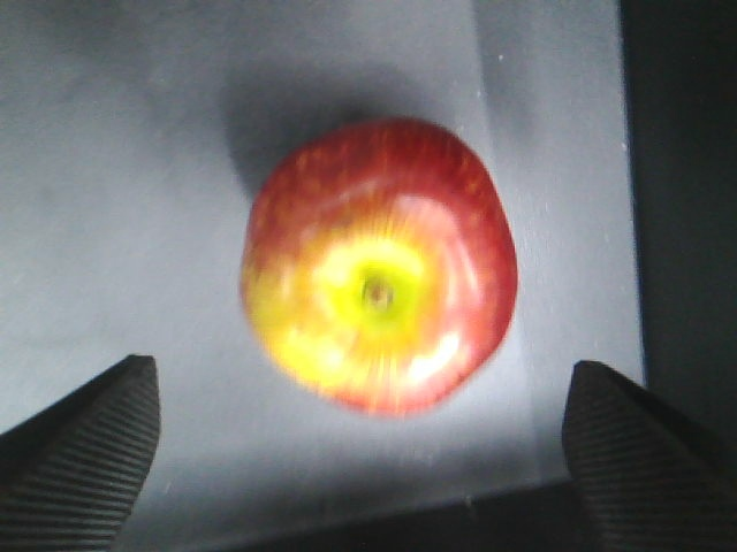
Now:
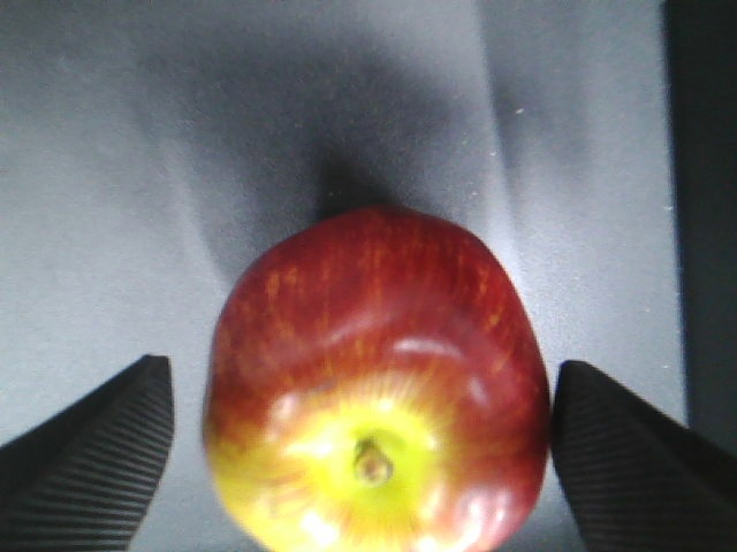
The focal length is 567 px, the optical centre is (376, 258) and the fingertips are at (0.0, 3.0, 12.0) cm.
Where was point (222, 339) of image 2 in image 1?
[262, 202]
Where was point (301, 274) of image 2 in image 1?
[324, 150]
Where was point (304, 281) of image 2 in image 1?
[327, 154]
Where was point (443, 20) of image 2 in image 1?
out of view
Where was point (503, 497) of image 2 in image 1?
[478, 322]
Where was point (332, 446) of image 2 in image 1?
[347, 276]
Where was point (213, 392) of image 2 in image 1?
[254, 242]
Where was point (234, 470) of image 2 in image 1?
[271, 297]
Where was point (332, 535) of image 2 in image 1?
[346, 346]
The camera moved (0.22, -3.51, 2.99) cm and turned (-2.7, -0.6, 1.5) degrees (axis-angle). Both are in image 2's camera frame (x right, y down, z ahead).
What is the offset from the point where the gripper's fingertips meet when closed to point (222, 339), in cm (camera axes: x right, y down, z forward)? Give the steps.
Match in image 1: (262, 202)
Lens distortion: small
Corrected for the turn = (262, 202) rotated by (2.7, 0.6, -1.5) degrees = (266, 178)
Disparity in y = 178 - 339 = -161 px
Pixels from centre = 178 - 258 = -80 px
Depth = (focal length × move down - pixels from centre × move ahead) / disparity = (567 × (-3.51) - (-80) × 2.99) / (-161) = (-1990.17 - (-239.2)) / (-161) = -1750.97 / (-161) = 10.9 cm
Right of the camera = (x - centre x) × depth / focal length = (222 - 376) × 10.9 / 567 = -3.0 cm
Down from the camera = (y - centre y) × depth / focal length = (339 - 258) × 10.9 / 567 = 1.6 cm
From the fingertips = (right, down, depth) - fingertips = (-3.0, 1.6, 10.9) - (0.0, 3.0, 12.0) = (-3.0, -1.4, -1.1) cm
Is that point where the fingertips would close? maybe
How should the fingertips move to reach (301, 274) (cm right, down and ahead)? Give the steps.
Match in image 1: (324, 150)
Lens distortion: small
Corrected for the turn = (324, 150) rotated by (2.7, 0.6, -1.5) degrees = (326, 123)
Disparity in y = 123 - 274 = -151 px
Pixels from centre = 123 - 258 = -135 px
Depth = (focal length × move down - pixels from centre × move ahead) / disparity = (567 × (-3.51) - (-135) × 2.99) / (-151) = (-1990.17 - (-403.65)) / (-151) = -1586.52 / (-151) = 10.5 cm
Right of the camera = (x - centre x) × depth / focal length = (301 - 376) × 10.5 / 567 = -1.4 cm
Down from the camera = (y - centre y) × depth / focal length = (274 - 258) × 10.5 / 567 = 0.3 cm
From the fingertips = (right, down, depth) - fingertips = (-1.4, 0.3, 10.5) - (0.0, 3.0, 12.0) = (-1.4, -2.7, -1.5) cm
Is that point where the fingertips would close? no
